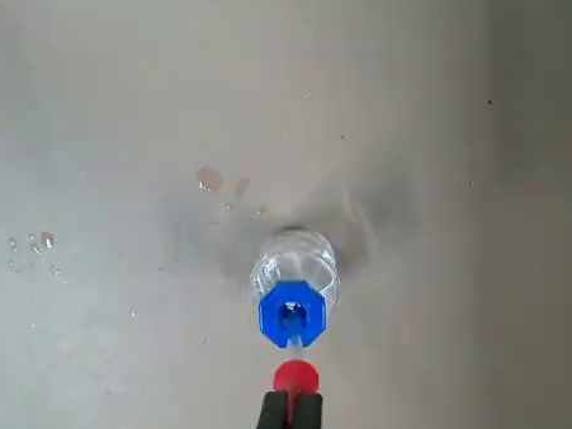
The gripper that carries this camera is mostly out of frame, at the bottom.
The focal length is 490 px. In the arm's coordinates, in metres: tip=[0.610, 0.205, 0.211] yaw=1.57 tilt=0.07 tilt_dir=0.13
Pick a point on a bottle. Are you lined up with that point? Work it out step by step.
Bottle: pixel (293, 274)
Where the gripper would land: (304, 315)
Error right in the picture ≈ -0.007 m
Error up in the picture ≈ 0.016 m
Picture right, in the arm's axes = (cos(yaw), sin(yaw)) = (cos(1.57), sin(1.57)) = (0.001, 1.000)
Picture up, in the arm's axes = (-sin(yaw), cos(yaw)) = (-1.000, 0.001)
Move = error right × picture right + error up × picture up = -0.007 × (0.001, 1.000) + 0.016 × (-1.000, 0.001) = (-0.016, -0.007) m
New position = tip + move = (0.610, 0.205) + (-0.016, -0.007) = (0.594, 0.198) m
Distance to move = √((-0.016)² + (-0.007)²) = 0.017 m
Lined up (within 0.02 m)? 0.017 < 0.02, so yes
